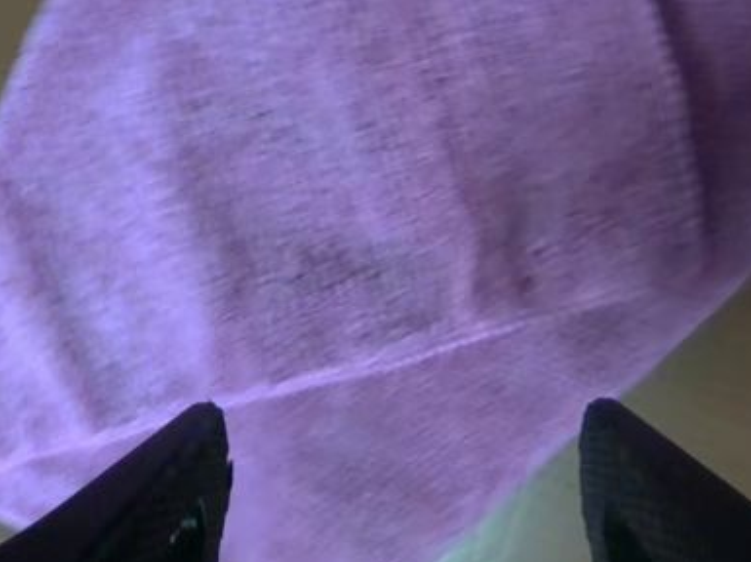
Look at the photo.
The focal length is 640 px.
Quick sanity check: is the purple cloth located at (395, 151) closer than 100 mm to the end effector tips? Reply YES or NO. YES
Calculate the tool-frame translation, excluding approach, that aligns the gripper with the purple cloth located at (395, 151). 1 mm to the left; 24 mm up
